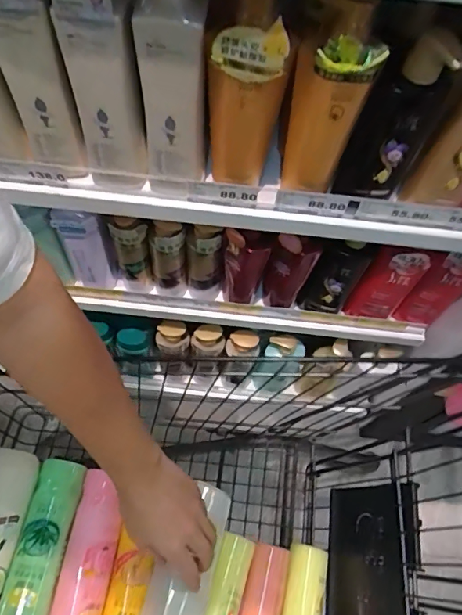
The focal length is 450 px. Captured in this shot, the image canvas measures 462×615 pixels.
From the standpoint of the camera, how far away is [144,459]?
18.31 inches

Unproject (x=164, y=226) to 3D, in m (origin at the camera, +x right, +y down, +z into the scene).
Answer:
(-0.104, -0.125, 0.694)

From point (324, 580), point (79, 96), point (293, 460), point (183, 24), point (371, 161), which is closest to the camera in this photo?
point (183, 24)

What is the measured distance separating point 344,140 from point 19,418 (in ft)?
2.087

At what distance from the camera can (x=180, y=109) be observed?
18.97 inches

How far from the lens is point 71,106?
50.0 centimetres

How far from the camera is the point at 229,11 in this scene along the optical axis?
443mm

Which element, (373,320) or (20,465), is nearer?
(20,465)

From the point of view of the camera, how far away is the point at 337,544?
0.633 meters

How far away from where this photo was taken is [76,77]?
0.467 meters

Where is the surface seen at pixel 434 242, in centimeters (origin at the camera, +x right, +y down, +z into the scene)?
(27.1, -8.7, 61.4)

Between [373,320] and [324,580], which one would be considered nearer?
[324,580]

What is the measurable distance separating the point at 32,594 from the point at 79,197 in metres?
0.485

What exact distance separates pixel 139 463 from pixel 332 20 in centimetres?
46.6

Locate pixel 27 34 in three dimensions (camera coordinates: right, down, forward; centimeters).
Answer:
(-19.9, -26.8, 43.4)

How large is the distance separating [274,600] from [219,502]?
0.136 meters

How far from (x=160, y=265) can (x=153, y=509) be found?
421 millimetres

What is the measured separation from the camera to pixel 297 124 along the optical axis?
530 mm

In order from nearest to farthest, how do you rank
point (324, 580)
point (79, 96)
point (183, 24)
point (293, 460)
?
1. point (183, 24)
2. point (79, 96)
3. point (324, 580)
4. point (293, 460)

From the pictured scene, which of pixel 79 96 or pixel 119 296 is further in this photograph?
pixel 119 296

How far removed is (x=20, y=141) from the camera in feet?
1.798

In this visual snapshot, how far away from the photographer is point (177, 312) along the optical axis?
2.871ft

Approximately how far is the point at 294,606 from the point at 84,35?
0.691 meters
